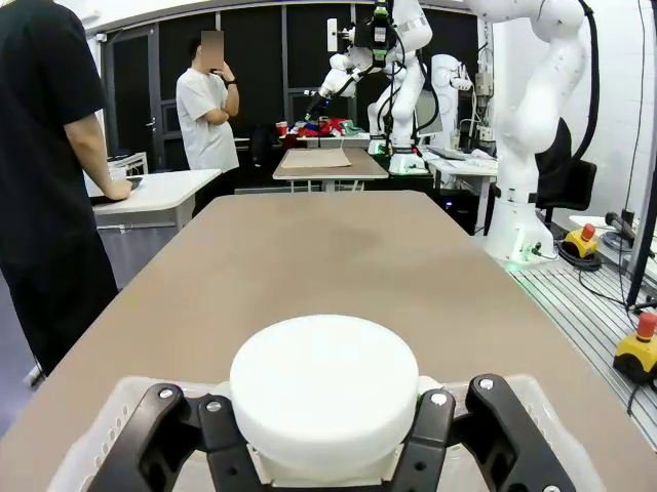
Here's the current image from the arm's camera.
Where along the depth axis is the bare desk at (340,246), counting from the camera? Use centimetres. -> 65.5 centimetres
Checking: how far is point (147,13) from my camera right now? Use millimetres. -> 3773 millimetres
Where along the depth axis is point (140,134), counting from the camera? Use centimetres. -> 462.8 centimetres
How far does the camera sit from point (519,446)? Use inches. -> 2.9 inches
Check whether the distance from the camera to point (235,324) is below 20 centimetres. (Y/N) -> N
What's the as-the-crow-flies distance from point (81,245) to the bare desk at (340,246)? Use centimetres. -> 67.5 centimetres
